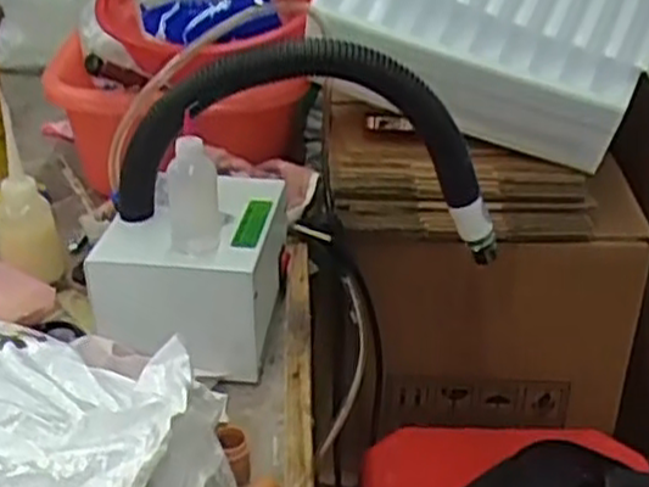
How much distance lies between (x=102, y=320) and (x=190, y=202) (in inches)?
4.83

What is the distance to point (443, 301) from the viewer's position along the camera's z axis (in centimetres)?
94.6

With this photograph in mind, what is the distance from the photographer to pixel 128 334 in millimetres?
684

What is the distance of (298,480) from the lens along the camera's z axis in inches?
21.94

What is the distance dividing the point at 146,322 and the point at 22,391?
139 millimetres

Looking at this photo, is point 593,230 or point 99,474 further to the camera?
point 593,230

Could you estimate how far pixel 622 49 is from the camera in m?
0.768

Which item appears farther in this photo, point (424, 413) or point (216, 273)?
point (424, 413)

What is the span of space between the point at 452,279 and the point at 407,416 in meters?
0.181

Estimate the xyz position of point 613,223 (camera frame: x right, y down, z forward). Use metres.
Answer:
(0.302, -0.021, 0.910)

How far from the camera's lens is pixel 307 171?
0.856 meters

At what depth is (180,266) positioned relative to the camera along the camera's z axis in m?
0.644

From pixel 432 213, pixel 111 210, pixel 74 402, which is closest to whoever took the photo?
pixel 74 402

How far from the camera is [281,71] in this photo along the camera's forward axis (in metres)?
0.656

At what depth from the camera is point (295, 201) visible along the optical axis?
2.861ft

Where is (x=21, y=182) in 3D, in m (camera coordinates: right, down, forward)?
(-0.273, -0.055, 0.781)

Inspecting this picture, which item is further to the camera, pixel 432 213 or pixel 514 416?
pixel 514 416

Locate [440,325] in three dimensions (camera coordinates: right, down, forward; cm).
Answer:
(13.1, 9.3, 98.1)

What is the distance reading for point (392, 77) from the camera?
0.631m

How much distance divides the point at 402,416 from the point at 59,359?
1.653 ft

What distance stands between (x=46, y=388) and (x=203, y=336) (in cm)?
13.8

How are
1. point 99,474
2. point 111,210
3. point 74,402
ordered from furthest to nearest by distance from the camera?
point 111,210, point 74,402, point 99,474

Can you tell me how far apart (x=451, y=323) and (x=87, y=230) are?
407mm
